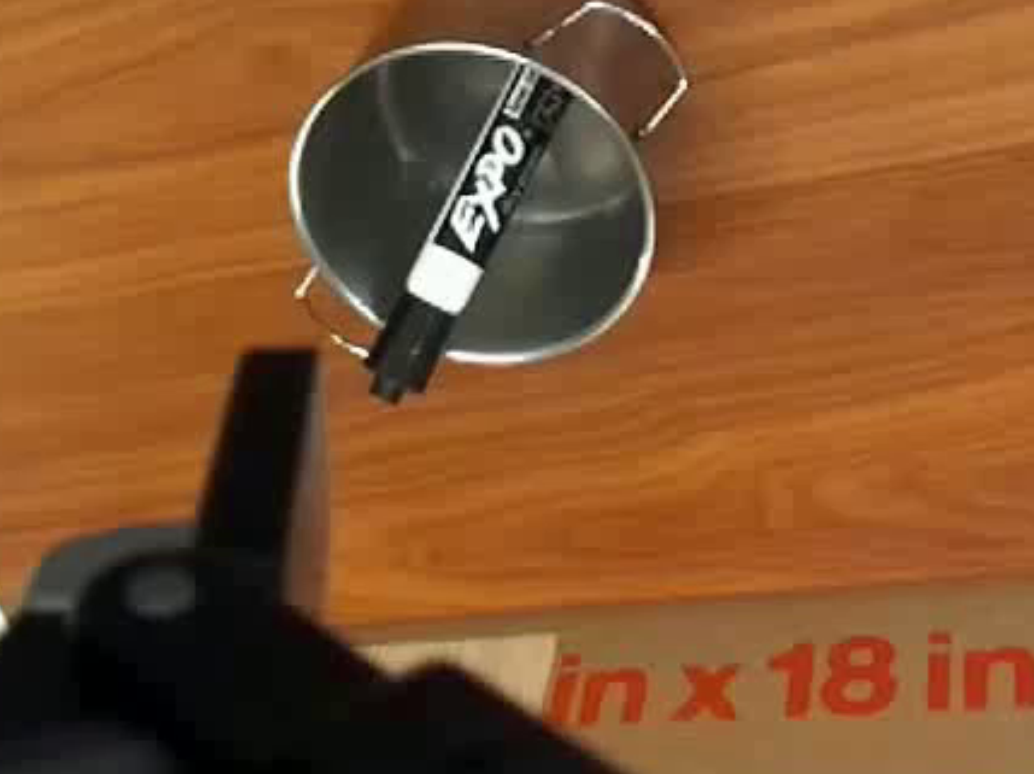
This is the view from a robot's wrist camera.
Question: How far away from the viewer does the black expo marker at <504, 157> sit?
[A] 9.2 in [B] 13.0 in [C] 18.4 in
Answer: C

